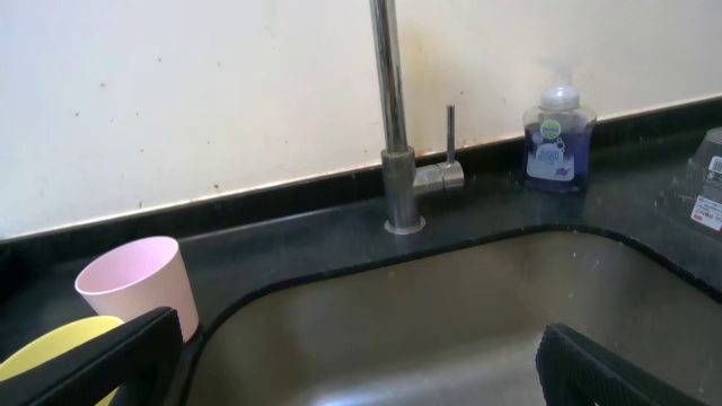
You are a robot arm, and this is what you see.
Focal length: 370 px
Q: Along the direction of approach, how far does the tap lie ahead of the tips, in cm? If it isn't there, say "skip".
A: 22.7
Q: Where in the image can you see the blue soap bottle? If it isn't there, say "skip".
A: (555, 138)
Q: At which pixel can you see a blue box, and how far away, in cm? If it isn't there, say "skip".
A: skip
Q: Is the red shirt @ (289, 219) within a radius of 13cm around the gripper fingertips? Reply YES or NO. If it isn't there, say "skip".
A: skip
